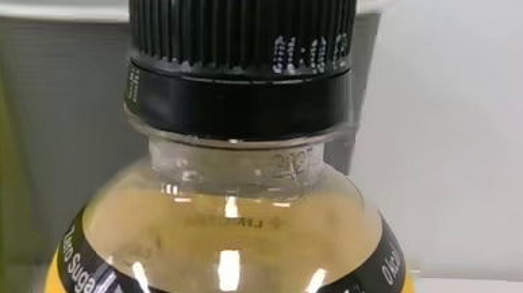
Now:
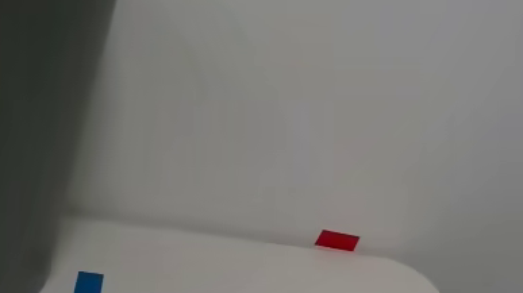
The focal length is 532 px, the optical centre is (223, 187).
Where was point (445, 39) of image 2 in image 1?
out of view
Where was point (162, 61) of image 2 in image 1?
[399, 103]
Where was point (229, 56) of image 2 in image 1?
[476, 83]
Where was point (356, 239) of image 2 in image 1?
out of view
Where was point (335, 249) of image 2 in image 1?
out of view
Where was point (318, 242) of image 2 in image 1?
out of view
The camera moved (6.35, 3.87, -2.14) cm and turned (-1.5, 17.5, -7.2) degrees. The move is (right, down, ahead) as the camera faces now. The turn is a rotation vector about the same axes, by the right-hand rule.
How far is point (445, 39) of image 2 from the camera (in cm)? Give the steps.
In image 1: out of view, so can't triangulate
Estimated depth ~ 45.2 cm
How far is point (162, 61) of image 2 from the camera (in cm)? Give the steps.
In image 1: (399, 103)
Lens distortion: small
With the camera's turn undone = (399, 103) rotated by (1.5, -17.5, 7.2) degrees = (241, 105)
Parallax in x = 241 - 162 = 79 px
Pixels from centre = 241 - 223 = 18 px
Depth = (focal length * move right - pixels from centre * move ahead) / parallax = (532 * 6.35 - 18 * (-2.14)) / 79 = (3378.2 - (-38.52)) / 79 = 3416.72 / 79 = 43.2 cm
